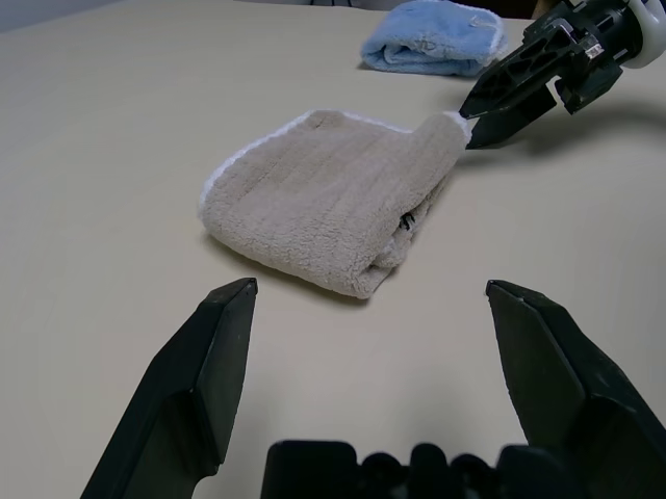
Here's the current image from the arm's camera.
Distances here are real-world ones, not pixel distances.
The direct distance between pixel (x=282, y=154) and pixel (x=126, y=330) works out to fifteen centimetres.
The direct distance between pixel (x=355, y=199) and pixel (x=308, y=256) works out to five centimetres.
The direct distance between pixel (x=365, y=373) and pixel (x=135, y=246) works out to nineteen centimetres.
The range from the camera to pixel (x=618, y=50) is twenty-eight centimetres.
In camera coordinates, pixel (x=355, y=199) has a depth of twenty-five centimetres.
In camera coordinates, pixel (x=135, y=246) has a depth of twenty-nine centimetres.
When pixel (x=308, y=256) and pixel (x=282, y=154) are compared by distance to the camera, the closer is pixel (x=308, y=256).
